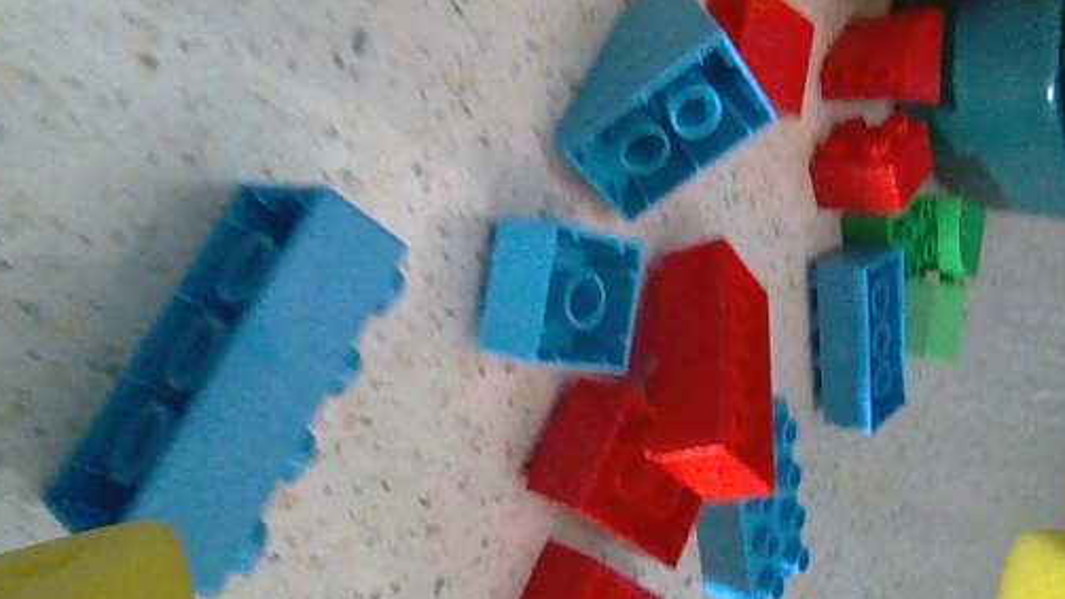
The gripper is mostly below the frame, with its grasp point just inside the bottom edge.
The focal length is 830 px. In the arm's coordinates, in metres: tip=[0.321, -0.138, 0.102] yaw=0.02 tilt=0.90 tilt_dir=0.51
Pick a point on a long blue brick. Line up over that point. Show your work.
Long blue brick: pixel (219, 377)
Spot straight below the gripper: (316, 452)
Offset right in the image: about -0.016 m
Offset up in the image: about 0.014 m
Image right, in the arm's axes = (cos(yaw), sin(yaw)) = (cos(0.02), sin(0.02)) = (1.000, 0.020)
Image up, in the arm's axes = (-sin(yaw), cos(yaw)) = (-0.020, 1.000)
Move = offset right * image right + offset up * image up = -0.016 * (1.000, 0.020) + 0.014 * (-0.020, 1.000) = (-0.016, 0.014) m
Goal = tip + move = (0.321, -0.138) + (-0.016, 0.014) = (0.305, -0.124) m
Length of the move = sqrt((-0.016)^2 + 0.014^2) = 0.021 m
Lined up to begin with (within 0.02 m)? 0.021 >= 0.02, so no
